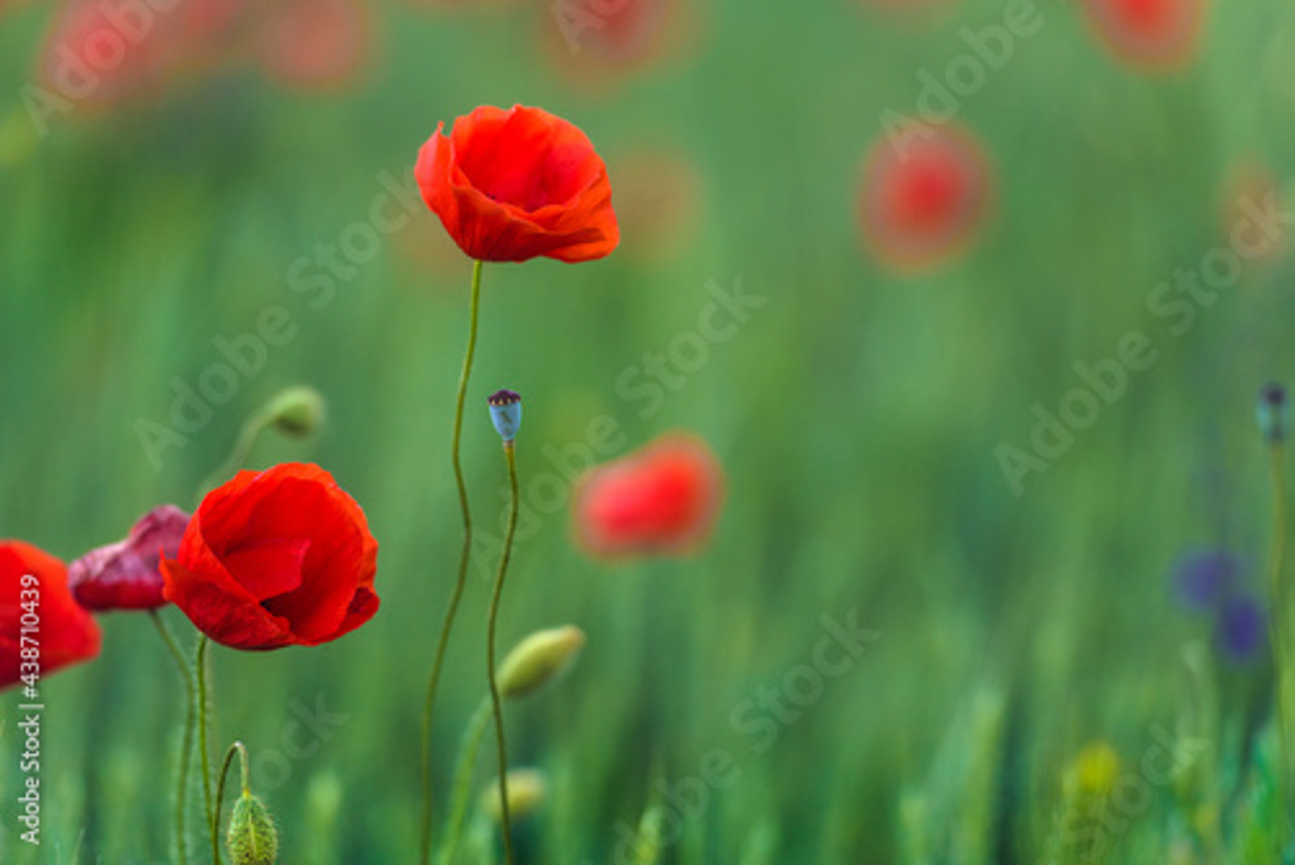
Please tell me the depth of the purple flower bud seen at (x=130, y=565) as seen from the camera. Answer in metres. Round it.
0.60 metres
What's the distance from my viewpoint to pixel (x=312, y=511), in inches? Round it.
23 inches
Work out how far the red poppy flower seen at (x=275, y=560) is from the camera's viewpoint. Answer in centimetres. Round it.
58 centimetres
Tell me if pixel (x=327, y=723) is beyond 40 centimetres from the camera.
yep
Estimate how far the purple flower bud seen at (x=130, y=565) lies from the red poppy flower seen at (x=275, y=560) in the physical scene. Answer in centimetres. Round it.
5 centimetres
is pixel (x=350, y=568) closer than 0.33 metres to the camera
nope
